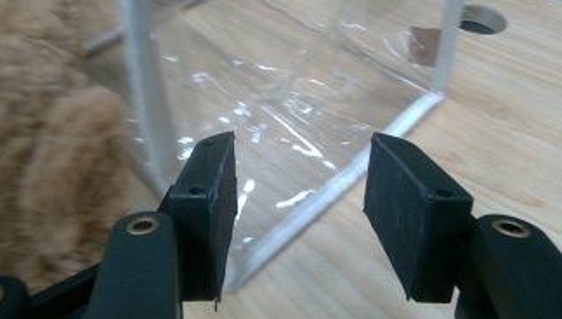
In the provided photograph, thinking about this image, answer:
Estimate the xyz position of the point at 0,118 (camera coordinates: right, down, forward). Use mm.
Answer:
(-96, -14, 124)

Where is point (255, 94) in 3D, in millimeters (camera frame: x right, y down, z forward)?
(-19, -50, 286)

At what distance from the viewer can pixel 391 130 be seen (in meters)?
0.261

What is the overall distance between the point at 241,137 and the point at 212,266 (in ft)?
0.614

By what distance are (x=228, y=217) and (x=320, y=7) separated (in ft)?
1.036

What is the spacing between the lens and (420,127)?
0.874ft

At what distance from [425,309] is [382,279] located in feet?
0.079

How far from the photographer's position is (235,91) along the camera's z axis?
28.9 centimetres

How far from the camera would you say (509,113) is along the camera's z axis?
0.274 metres

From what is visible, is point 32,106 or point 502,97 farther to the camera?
point 502,97

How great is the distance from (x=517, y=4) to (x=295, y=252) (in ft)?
1.086

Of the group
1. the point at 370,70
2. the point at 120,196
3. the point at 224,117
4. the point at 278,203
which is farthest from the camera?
the point at 370,70

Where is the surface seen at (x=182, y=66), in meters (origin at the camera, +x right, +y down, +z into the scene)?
(-0.081, -0.077, 0.307)

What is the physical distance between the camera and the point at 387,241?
9.5cm

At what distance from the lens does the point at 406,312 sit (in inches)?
7.53

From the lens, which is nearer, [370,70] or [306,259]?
[306,259]

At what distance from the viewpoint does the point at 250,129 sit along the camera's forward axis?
0.870 feet

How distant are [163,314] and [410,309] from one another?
0.171 m

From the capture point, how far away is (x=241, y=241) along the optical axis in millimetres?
214

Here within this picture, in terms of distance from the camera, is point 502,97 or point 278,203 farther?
point 502,97

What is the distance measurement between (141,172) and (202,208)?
7.20 inches

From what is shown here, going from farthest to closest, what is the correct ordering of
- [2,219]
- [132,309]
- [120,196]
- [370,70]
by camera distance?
1. [370,70]
2. [120,196]
3. [2,219]
4. [132,309]

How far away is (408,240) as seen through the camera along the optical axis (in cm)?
8.3
